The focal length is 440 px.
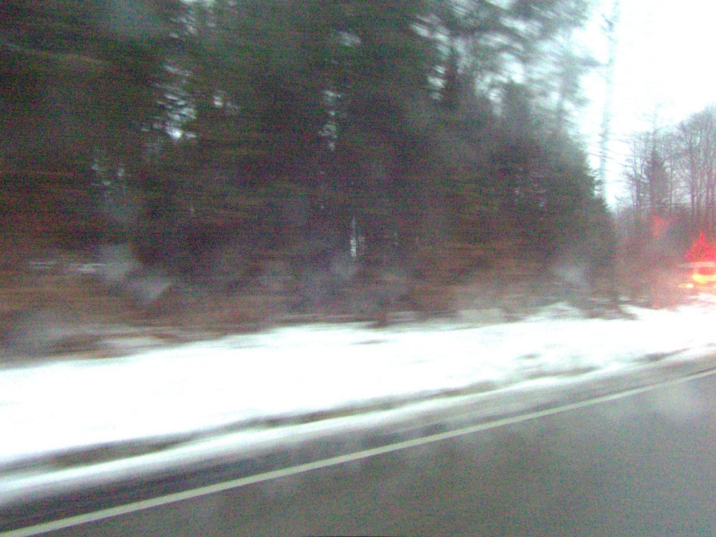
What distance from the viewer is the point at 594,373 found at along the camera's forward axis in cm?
677

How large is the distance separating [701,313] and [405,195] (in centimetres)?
1200

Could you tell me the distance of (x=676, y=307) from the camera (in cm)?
1863

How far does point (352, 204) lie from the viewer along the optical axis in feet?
35.6

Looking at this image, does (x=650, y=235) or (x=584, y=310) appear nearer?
(x=584, y=310)

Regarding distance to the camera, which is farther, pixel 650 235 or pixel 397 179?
pixel 650 235

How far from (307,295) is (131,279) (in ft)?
19.0

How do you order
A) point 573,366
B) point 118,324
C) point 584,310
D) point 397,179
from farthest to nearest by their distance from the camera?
point 584,310 > point 397,179 > point 118,324 > point 573,366

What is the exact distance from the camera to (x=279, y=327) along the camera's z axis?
31.8 ft

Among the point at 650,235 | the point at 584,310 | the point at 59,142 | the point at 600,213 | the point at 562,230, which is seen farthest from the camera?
the point at 650,235

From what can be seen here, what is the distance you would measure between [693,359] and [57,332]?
10.6 metres

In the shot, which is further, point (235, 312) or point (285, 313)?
point (285, 313)

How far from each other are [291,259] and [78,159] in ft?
16.6

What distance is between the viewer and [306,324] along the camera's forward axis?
29.6 feet

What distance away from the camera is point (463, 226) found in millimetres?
15446

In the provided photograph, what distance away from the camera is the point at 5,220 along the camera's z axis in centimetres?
961

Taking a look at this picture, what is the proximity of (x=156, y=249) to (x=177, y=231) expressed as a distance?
1.47 metres

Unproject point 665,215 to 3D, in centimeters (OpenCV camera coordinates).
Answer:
(2297, -382, 3310)

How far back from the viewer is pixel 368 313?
10.1 m

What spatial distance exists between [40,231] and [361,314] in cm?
729

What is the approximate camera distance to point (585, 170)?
16.7m

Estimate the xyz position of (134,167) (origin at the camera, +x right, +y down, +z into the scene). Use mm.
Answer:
(-5022, -2171, 9876)

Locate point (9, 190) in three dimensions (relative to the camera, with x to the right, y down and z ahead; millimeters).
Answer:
(-7371, -1588, 9280)
